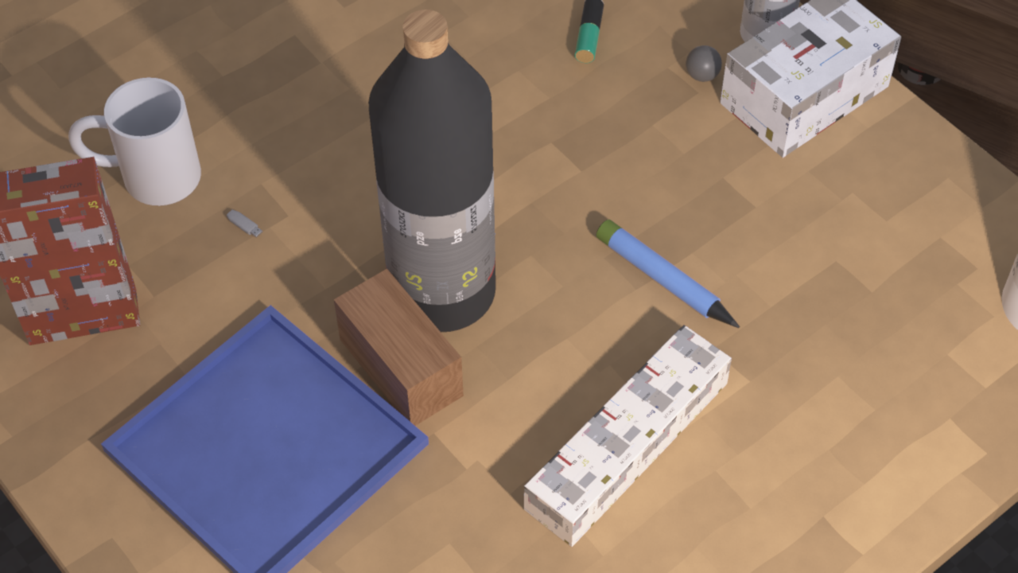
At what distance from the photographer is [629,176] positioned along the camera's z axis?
4.962 feet

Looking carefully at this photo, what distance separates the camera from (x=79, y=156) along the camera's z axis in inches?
58.46

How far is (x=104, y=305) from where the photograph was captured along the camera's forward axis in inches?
54.95

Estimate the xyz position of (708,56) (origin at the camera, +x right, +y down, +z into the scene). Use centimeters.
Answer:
(17.5, -20.2, 154.8)

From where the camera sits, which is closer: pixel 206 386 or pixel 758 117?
pixel 206 386

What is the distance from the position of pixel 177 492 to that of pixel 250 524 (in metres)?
0.06

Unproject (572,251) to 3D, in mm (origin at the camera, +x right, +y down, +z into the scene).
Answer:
(53, -29, 1468)

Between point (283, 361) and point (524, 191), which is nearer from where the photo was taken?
point (283, 361)

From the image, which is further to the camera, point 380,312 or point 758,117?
point 758,117

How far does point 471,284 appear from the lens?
1381 mm

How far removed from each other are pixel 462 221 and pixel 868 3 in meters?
1.49

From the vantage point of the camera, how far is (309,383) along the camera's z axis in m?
1.39

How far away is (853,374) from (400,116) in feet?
1.42

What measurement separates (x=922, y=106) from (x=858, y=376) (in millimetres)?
293

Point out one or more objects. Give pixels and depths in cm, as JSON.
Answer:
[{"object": "box", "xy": [808, 71], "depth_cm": 149.1}]

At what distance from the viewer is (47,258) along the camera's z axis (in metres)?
1.33

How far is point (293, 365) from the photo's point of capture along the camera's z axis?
1.40 m

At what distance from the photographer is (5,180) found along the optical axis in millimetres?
1294
